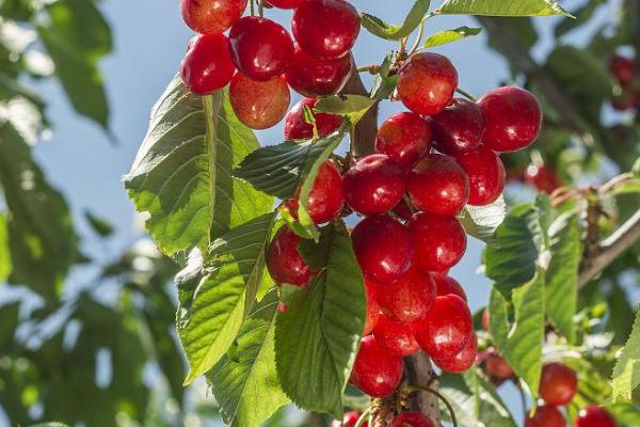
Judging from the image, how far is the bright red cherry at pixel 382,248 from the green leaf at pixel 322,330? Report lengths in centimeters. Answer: Around 3.5 centimeters, point to point.
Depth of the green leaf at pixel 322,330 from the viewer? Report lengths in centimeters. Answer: It's 49.8 centimeters away.
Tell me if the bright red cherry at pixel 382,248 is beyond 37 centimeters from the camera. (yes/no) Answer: Yes
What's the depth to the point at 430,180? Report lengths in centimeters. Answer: Roughly 51.7 centimeters from the viewpoint.
